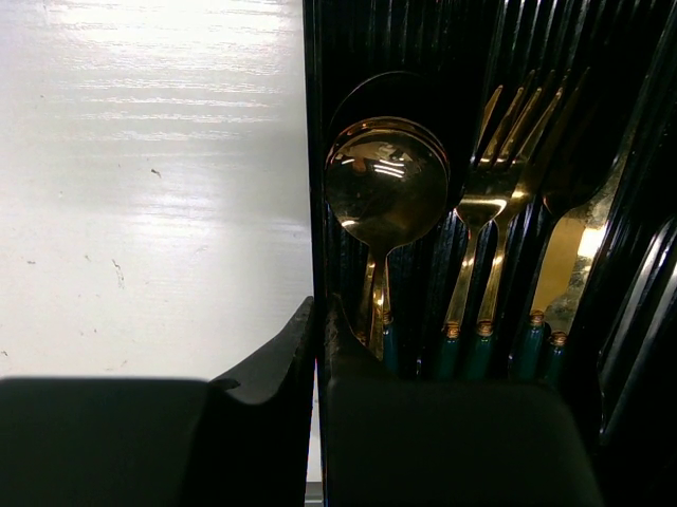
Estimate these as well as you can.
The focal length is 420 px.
the spoon at (386, 176) approach-axis distance ahead of gripper: 2.8 cm
the spoon at (386, 176) left-right offset relative to the gripper: Right by 2.2 cm
